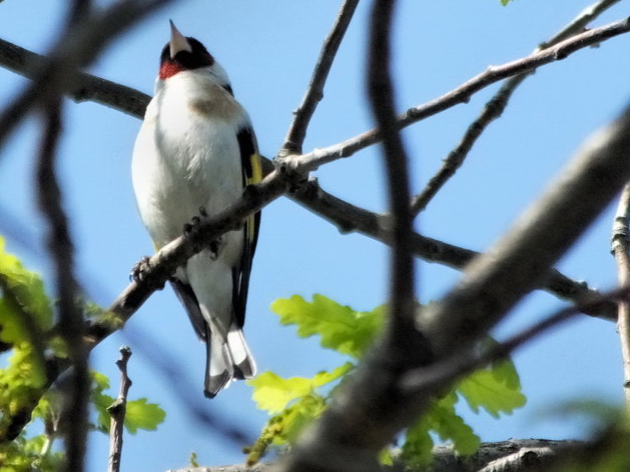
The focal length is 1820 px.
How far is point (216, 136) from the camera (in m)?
0.59
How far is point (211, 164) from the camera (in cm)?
58.5
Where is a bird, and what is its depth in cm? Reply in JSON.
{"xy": [195, 190], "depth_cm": 58.8}
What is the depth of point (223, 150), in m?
0.59
